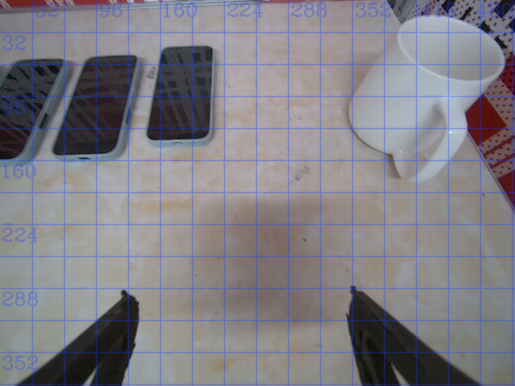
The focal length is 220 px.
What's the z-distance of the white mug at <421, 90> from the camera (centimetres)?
17.8 cm from the camera.
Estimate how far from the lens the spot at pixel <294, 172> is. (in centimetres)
Looks like 23.1 cm.
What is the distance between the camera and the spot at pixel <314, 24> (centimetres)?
The camera is 33.8 cm from the spot at pixel <314, 24>.
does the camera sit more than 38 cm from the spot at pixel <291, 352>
No.
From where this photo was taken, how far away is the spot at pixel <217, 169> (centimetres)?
22.6 cm from the camera.
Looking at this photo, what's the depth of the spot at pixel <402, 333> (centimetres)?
It's 7.4 cm away.
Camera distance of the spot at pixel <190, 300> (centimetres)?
The depth is 17.7 cm.
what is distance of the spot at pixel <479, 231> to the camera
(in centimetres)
Approximately 21.8 cm.
